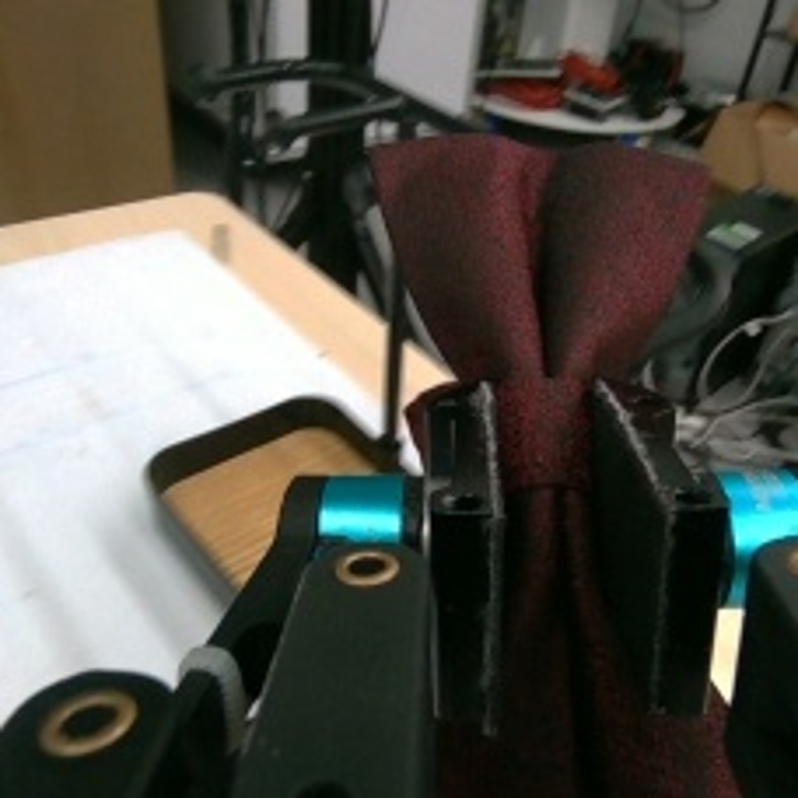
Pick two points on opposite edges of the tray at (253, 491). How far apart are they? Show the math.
Real span ≈ 9.4 cm
Opposite edges: (186, 530), (337, 410)
Span in the image = √((337 - 186)² + (530 - 410)²) = 193 px
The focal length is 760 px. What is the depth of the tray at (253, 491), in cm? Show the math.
Distance from the camera = focal length × real span / span in the image = 760 × 9.4 / 193 = 37.0 cm
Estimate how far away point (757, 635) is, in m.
0.068
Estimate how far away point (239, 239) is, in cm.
60.0
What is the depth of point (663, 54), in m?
3.041
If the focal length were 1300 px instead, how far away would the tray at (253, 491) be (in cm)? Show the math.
Distance from the camera = focal length × real span / span in the image = 1300 × 9.4 / 193 = 63.3 cm
